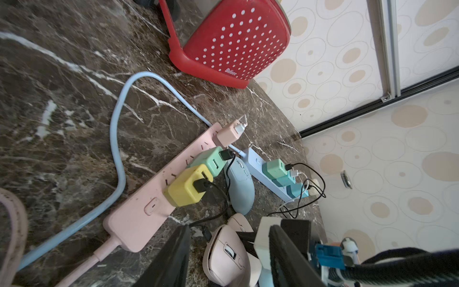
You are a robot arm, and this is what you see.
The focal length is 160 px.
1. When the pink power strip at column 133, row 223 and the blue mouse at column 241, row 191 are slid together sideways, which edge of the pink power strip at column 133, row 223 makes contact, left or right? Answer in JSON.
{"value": "right"}
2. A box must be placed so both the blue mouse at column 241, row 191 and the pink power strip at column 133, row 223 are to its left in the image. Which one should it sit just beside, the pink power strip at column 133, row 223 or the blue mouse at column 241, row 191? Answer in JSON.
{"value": "the blue mouse"}
